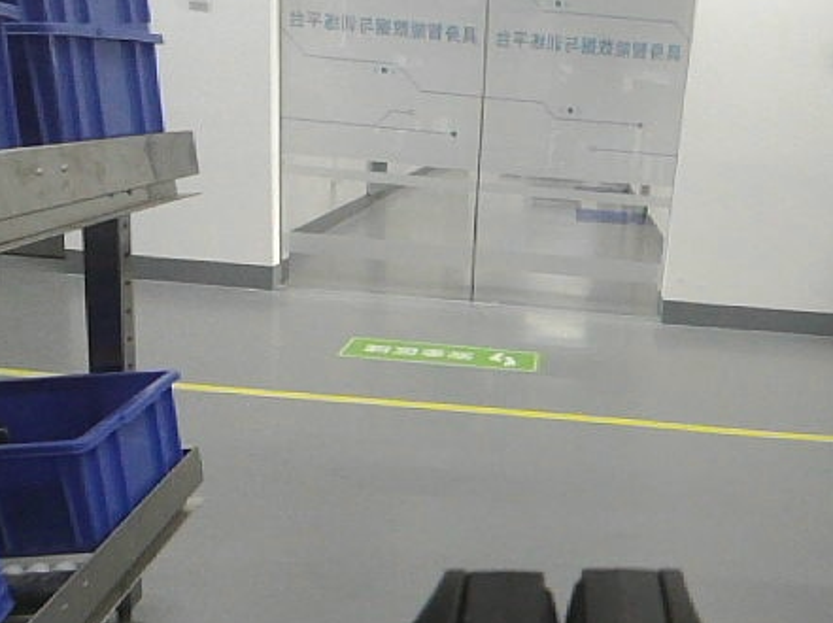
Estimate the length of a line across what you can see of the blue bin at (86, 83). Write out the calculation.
True size: about 13.3 cm
Edge pixels: (83, 27), (89, 138)
Apparent size = sqrt((89 - 83)^2 + (138 - 27)^2) = 111 px
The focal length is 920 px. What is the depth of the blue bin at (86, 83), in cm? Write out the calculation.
Distance from the camera = focal length * true size / apparent size = 920 * 13.3 / 111 = 110.2 cm
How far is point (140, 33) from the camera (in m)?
1.304
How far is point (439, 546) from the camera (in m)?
2.057
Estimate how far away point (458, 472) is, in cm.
245.6
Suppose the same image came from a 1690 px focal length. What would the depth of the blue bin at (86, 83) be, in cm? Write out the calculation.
Distance from the camera = focal length * true size / apparent size = 1690 * 13.3 / 111 = 202.5 cm
